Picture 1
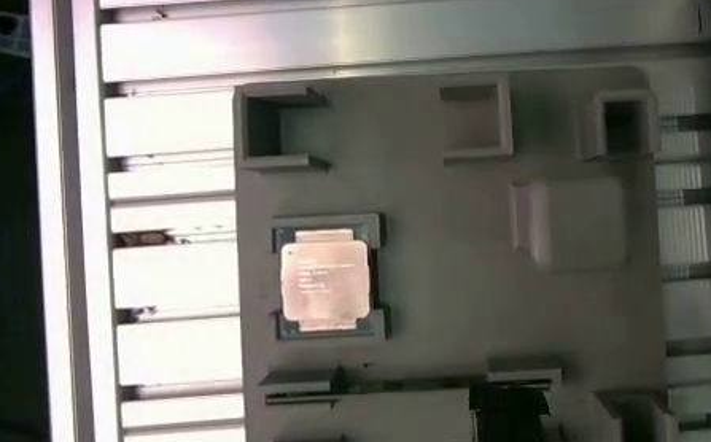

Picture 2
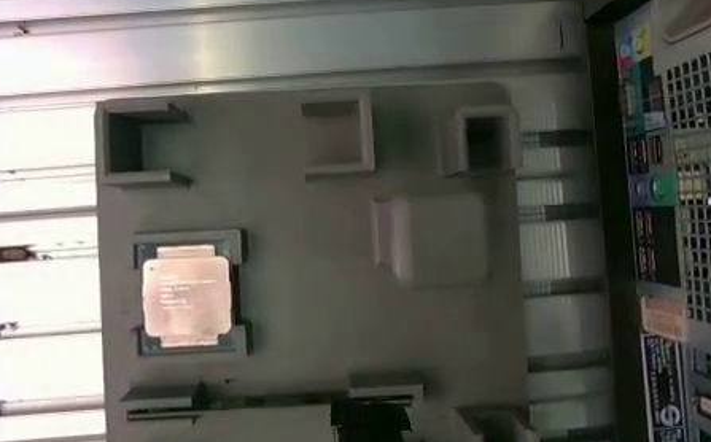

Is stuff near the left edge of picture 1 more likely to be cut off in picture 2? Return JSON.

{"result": "yes"}

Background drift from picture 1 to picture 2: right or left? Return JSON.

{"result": "left"}

